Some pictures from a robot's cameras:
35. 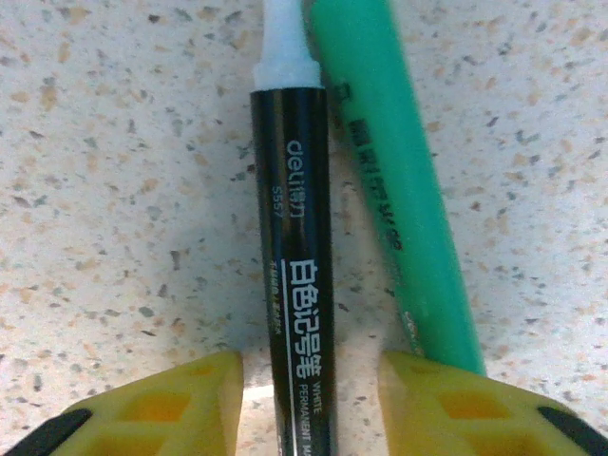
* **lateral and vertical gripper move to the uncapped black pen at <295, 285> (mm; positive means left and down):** (3, -30)
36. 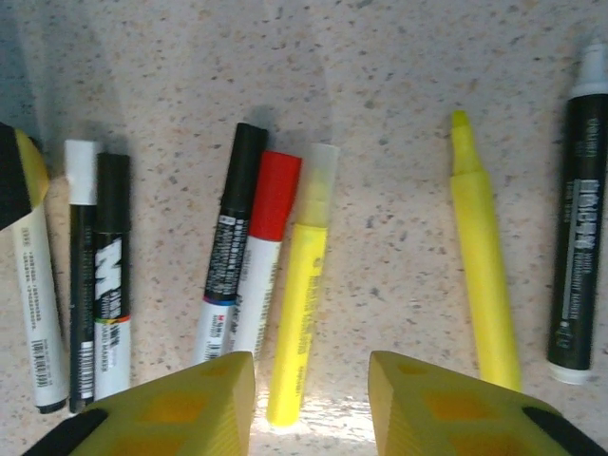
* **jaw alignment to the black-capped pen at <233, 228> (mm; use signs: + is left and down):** (34, 0)
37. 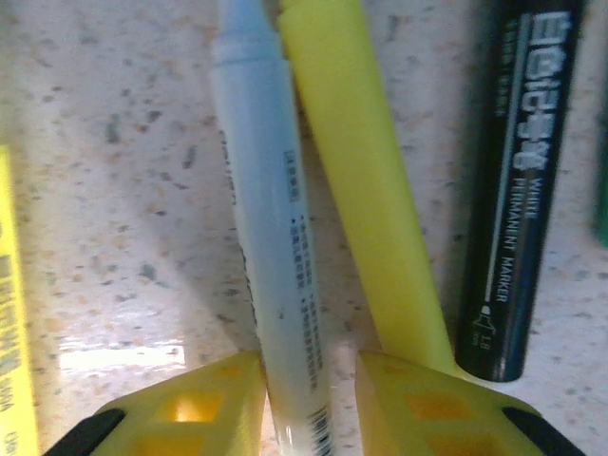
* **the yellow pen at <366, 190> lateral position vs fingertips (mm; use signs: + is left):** -10
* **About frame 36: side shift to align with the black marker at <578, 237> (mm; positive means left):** -104
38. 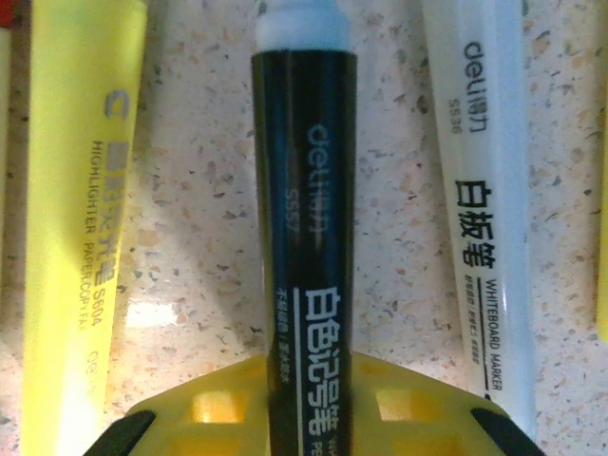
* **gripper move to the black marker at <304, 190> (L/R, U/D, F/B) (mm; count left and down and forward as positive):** (1, -55, -20)
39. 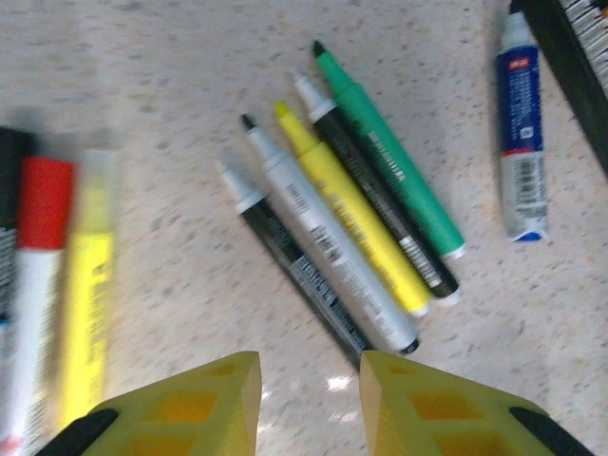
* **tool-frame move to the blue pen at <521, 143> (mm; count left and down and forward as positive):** (-104, -31, 113)
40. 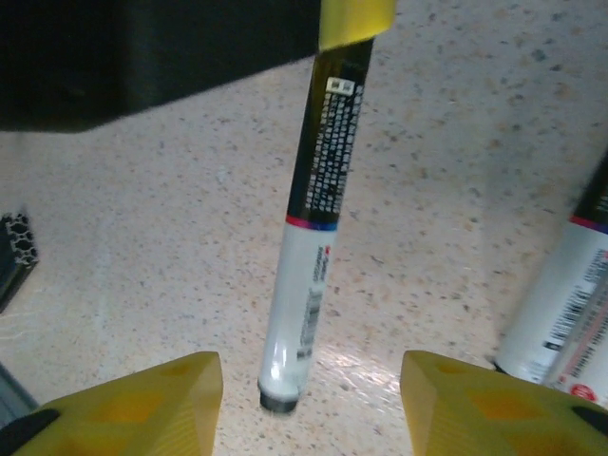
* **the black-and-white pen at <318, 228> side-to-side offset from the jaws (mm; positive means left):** -2
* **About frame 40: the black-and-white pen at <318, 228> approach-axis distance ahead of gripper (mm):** 26
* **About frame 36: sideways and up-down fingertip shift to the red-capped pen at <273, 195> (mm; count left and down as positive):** (15, -15)
